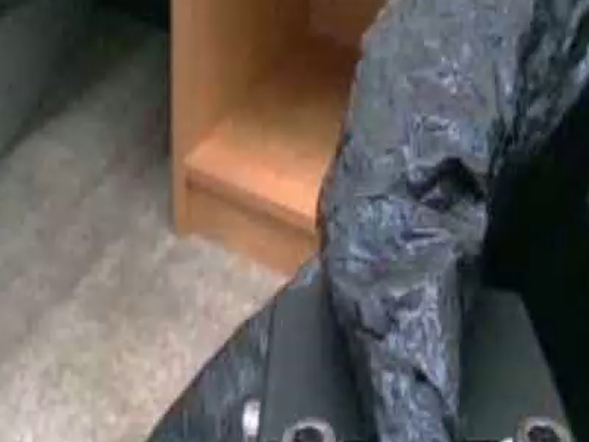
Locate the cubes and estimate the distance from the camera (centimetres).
not in view
